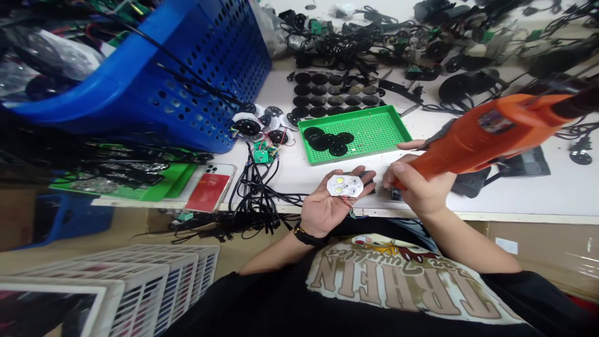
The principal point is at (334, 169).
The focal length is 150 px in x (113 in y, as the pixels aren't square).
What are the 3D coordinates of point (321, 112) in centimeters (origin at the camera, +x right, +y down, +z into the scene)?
(-3.5, -20.9, 41.5)

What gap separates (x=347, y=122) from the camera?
39.2 centimetres

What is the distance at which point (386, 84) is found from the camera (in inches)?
16.65

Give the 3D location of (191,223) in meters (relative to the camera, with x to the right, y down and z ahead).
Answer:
(-0.599, 0.294, 0.632)

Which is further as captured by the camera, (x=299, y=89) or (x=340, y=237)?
(x=299, y=89)

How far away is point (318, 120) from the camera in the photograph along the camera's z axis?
0.39 meters

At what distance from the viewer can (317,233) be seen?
0.25 meters

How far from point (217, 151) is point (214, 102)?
15.0 centimetres

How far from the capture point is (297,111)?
1.384 feet

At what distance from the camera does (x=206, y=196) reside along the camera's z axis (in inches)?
15.28

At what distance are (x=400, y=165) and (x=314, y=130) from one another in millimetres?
291

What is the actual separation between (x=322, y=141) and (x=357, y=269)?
32.4 centimetres

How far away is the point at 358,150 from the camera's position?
1.195 feet

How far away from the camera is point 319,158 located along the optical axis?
14.29 inches

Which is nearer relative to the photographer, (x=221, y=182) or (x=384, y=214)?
(x=384, y=214)

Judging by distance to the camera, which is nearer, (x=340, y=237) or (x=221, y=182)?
(x=340, y=237)

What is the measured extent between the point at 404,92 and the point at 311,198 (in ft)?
1.48

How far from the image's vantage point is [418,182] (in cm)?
15.7

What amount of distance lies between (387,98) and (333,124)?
193 millimetres

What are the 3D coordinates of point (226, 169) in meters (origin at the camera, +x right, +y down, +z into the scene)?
(-0.264, -0.001, 0.369)

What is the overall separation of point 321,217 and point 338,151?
0.20 m
